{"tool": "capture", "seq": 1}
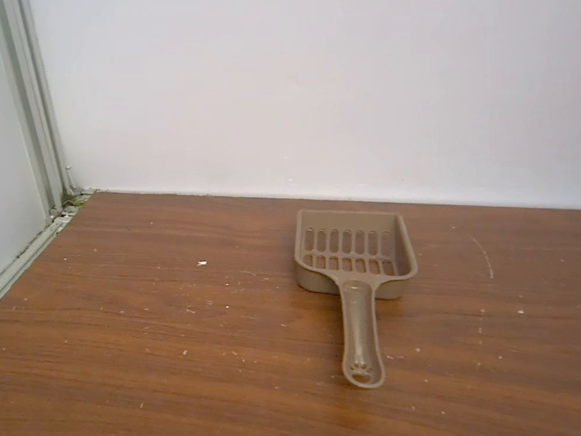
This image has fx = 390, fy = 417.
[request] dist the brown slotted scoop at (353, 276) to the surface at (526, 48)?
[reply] 0.295 meters
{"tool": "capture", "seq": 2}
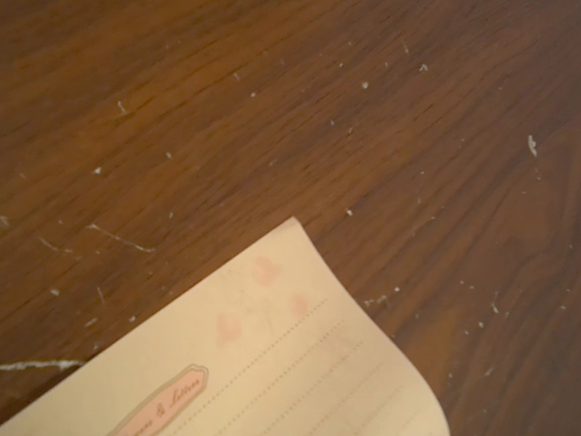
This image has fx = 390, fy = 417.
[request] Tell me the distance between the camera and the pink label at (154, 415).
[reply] 0.087 meters
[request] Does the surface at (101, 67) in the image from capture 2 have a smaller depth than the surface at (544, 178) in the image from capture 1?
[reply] yes
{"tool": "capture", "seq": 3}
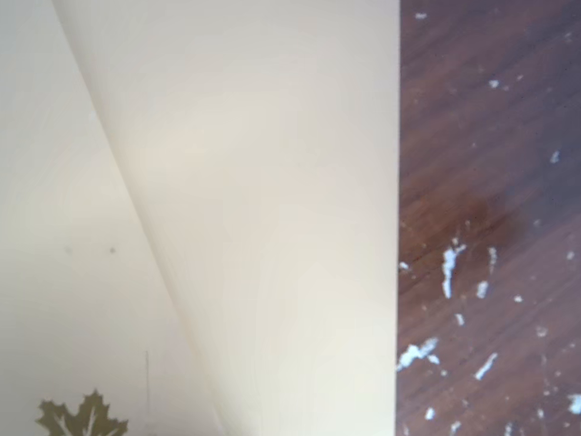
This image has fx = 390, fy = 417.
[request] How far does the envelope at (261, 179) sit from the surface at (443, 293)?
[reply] 0.064 meters
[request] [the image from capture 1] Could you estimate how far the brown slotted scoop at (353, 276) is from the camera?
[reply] 0.318 meters
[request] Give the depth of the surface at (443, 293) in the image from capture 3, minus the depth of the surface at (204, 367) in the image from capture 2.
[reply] 0.029 meters
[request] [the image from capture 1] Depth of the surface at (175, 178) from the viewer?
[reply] 0.482 meters
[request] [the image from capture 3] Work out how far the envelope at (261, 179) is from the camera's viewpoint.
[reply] 0.102 meters
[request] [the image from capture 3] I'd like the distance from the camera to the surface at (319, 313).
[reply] 0.108 meters
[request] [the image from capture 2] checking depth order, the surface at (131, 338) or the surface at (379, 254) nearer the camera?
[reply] the surface at (131, 338)
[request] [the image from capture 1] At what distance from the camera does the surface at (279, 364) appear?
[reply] 0.254 meters
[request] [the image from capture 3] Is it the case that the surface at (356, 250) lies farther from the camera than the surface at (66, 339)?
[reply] yes
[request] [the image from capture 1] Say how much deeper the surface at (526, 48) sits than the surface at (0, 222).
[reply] 0.113 meters
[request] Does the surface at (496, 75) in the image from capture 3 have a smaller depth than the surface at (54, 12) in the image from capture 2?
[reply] no
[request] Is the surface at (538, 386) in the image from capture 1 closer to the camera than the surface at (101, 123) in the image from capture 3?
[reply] no
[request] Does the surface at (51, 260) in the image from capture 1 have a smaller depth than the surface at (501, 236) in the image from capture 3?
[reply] no
